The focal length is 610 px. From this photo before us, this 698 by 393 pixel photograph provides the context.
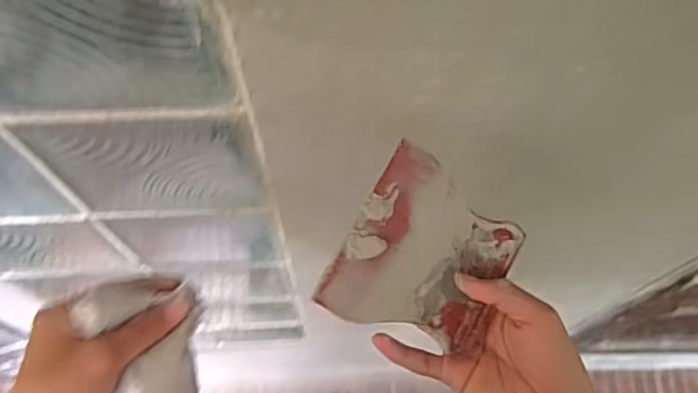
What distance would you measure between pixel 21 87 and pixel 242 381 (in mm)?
1459

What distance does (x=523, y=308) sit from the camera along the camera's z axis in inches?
15.23

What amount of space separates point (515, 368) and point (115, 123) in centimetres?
34.2

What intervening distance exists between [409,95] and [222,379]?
1.490m

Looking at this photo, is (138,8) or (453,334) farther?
(453,334)

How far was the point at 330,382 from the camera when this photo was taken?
1.764 meters

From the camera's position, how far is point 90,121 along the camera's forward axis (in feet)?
1.528

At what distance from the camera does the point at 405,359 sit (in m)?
0.405

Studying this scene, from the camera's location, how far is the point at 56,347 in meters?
0.376

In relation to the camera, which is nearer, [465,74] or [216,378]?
[465,74]

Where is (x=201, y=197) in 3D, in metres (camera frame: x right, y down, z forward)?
(-0.147, 0.001, 0.613)

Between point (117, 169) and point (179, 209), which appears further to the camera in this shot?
point (179, 209)

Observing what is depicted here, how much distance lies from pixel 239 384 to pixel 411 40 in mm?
1542

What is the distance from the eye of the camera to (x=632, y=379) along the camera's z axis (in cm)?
176.8

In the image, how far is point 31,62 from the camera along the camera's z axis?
15.70 inches

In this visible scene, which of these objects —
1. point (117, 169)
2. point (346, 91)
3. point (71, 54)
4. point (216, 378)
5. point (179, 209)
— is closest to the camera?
point (71, 54)

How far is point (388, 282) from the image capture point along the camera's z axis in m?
0.397

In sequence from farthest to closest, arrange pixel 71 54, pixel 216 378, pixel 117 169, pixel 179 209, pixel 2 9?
pixel 216 378
pixel 179 209
pixel 117 169
pixel 71 54
pixel 2 9

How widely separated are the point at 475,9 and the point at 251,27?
0.445 ft

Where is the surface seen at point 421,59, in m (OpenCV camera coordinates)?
(0.048, -0.091, 0.409)

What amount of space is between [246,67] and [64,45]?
0.372 feet

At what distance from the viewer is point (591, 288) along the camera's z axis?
991 mm

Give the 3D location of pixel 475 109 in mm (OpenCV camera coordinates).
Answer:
(97, -67, 472)
